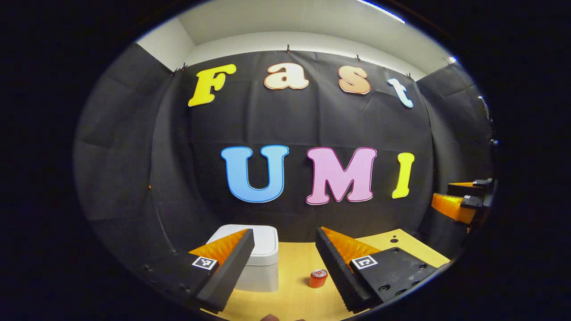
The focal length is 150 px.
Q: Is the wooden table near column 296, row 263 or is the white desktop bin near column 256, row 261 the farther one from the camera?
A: wooden table
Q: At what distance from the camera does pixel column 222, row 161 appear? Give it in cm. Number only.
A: 67.7
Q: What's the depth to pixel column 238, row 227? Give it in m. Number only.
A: 0.465
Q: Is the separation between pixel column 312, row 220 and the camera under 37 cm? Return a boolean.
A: false
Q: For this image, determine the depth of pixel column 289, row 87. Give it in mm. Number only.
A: 642
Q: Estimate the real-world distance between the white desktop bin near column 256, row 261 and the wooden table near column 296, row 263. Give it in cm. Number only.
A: 38.6
